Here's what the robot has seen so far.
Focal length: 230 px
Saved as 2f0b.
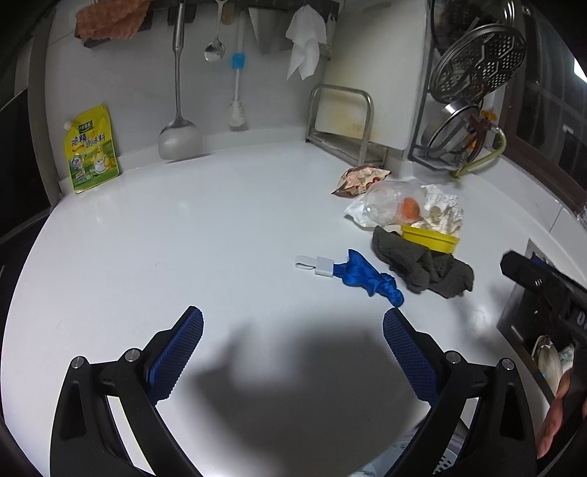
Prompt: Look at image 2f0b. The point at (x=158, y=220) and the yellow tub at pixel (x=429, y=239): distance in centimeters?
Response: 33.0

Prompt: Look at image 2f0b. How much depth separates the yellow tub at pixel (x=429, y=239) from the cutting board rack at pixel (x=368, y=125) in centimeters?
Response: 16.7

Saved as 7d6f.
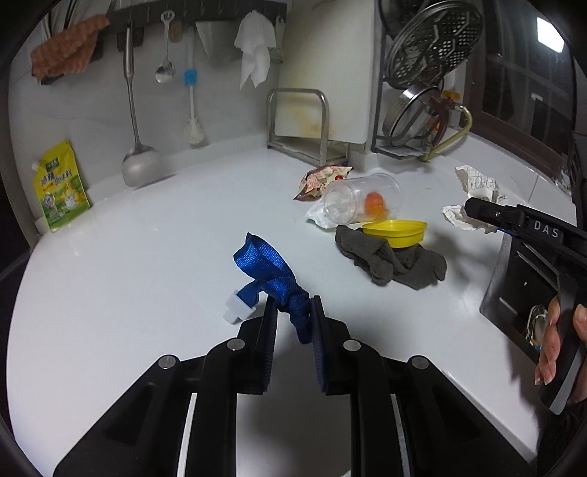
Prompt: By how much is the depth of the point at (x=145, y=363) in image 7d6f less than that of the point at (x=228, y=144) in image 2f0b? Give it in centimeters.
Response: 34.8

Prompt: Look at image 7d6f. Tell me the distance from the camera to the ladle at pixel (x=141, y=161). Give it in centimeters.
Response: 34.8

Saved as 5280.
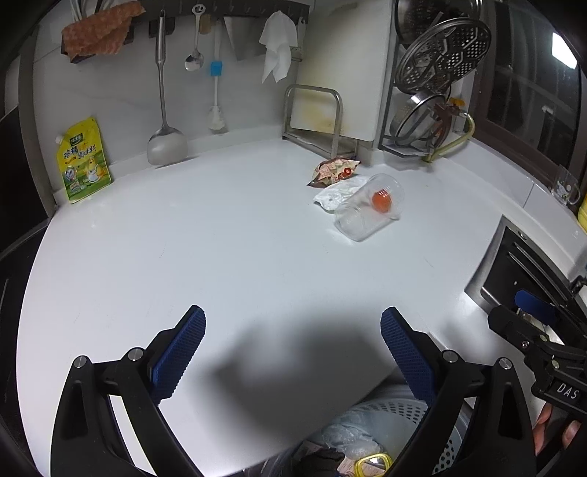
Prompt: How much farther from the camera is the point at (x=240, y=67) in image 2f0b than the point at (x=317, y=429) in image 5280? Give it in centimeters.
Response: 24.8

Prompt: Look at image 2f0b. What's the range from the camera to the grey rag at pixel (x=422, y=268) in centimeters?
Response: 18.9

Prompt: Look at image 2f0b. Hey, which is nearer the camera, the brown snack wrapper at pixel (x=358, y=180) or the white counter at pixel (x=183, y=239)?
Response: white counter

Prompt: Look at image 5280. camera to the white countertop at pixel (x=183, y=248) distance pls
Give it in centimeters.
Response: 25.4

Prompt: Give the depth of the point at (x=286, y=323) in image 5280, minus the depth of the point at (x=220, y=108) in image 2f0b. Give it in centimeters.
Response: -23.2

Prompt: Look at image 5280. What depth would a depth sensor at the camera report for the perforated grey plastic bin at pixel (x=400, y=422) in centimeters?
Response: 12.4

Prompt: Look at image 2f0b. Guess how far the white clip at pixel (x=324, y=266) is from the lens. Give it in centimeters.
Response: 22.1

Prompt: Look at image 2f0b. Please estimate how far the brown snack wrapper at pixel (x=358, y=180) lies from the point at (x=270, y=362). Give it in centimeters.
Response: 29.1

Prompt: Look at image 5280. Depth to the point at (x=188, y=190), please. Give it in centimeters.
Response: 36.1

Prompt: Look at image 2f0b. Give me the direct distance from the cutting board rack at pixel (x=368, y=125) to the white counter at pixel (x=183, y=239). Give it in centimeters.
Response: 37.5

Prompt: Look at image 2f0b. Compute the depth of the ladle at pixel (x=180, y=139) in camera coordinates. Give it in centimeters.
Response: 37.3

